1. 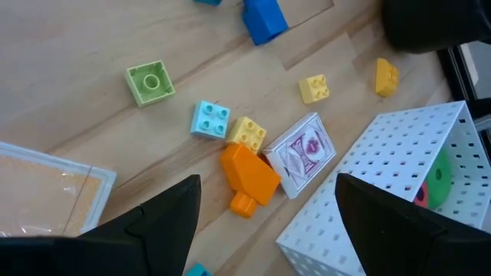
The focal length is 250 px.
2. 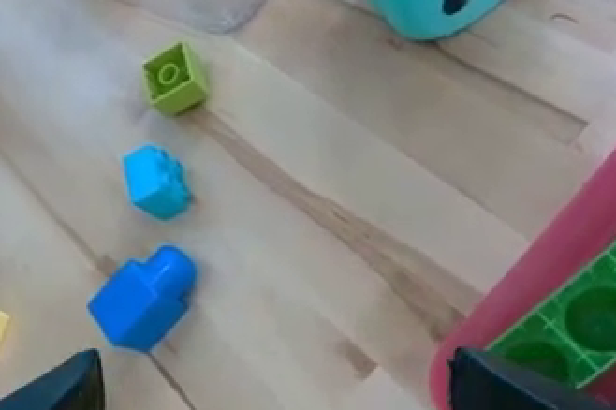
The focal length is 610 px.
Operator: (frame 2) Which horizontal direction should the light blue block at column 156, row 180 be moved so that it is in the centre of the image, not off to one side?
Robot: Right
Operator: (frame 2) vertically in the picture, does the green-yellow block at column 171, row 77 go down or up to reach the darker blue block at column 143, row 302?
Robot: Down
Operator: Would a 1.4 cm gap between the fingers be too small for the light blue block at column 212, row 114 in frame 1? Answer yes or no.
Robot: Yes
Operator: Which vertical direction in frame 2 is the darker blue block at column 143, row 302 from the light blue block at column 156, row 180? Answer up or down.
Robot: Down
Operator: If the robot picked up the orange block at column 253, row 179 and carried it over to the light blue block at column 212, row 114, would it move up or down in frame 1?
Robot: Up
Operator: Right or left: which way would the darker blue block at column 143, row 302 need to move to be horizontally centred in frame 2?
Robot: Right
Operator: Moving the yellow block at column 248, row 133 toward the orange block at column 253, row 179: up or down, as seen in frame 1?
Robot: Down
